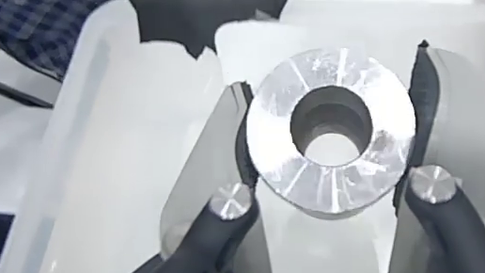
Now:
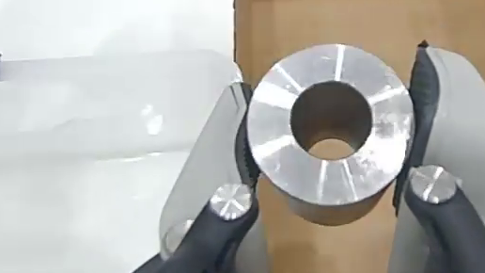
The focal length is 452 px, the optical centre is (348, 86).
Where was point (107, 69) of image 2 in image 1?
[408, 23]
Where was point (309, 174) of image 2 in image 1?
moved
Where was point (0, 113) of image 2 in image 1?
[252, 65]
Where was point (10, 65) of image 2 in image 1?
[295, 8]
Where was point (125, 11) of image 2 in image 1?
out of view
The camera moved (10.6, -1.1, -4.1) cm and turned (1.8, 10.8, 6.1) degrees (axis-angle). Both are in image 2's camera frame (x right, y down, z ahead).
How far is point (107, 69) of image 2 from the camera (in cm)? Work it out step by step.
Same point in image 1: (408, 23)
Lens distortion: small
Without the rotation = (408, 23) rotated by (-1.8, -10.8, -6.1) degrees = (316, 36)
Disparity in x = 316 - 107 = 209 px
Pixels from centre = 316 - 348 = -32 px
Depth = (focal length * move right - pixels from centre * move ahead) / disparity = (452 * 10.6 - (-32) * (-4.1)) / 209 = (4791.2 - 131.2) / 209 = 4660 / 209 = 22.3 cm
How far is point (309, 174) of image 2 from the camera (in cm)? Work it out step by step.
Same point in image 1: it moved, so can't triangulate
Estimated depth: about 10.1 cm
